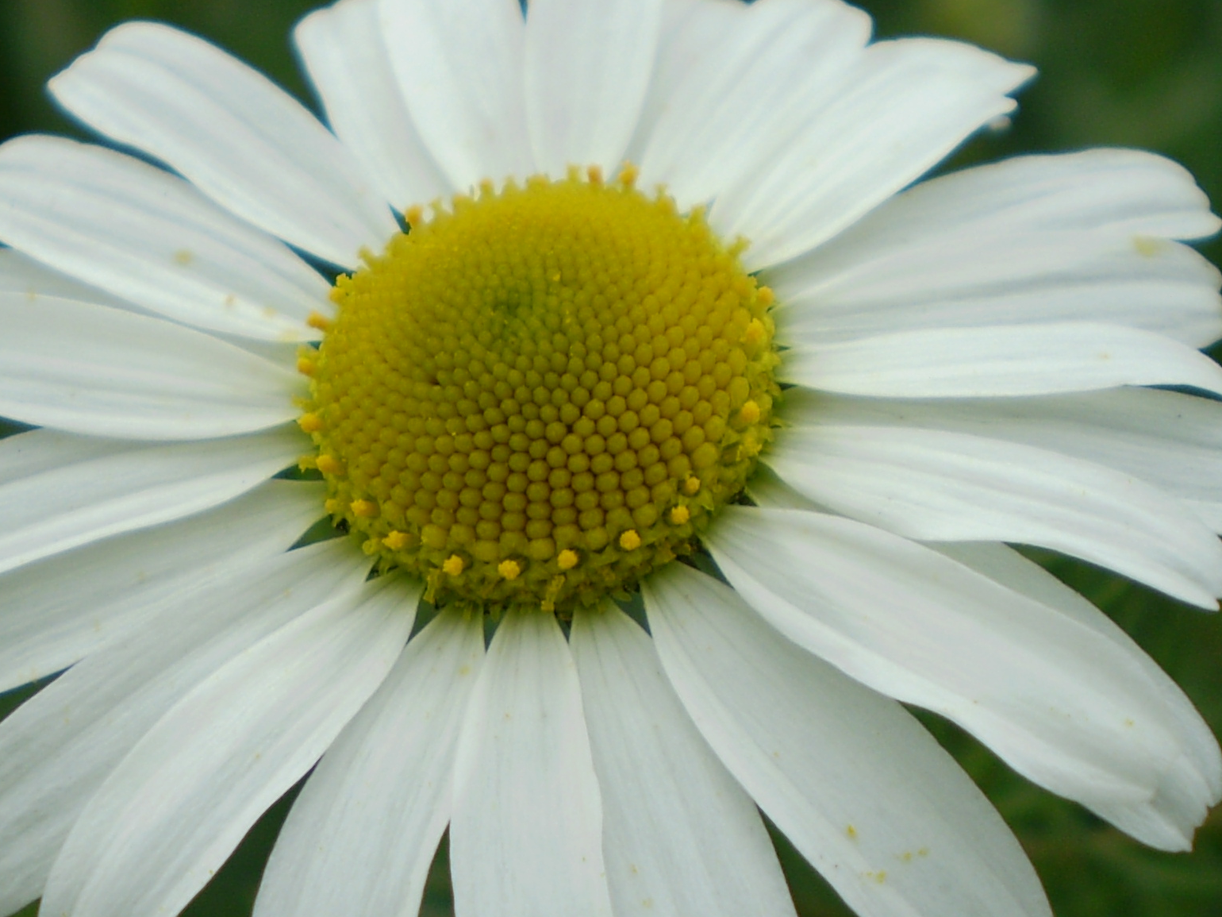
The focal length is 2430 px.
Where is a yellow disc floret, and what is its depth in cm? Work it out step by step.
Pixel: (543, 393)
Endpoints: (328, 485), (767, 295)
Size in the image = sqrt((767 - 328)^2 + (485 - 295)^2) = 478 px
Real size ≈ 1.3 cm
Depth = focal length * real size / size in the image = 2430 * 1.3 / 478 = 6.6 cm
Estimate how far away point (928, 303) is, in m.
0.065
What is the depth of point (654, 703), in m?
0.063
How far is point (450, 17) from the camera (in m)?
0.072
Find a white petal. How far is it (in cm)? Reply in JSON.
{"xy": [1143, 446], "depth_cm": 6.1}
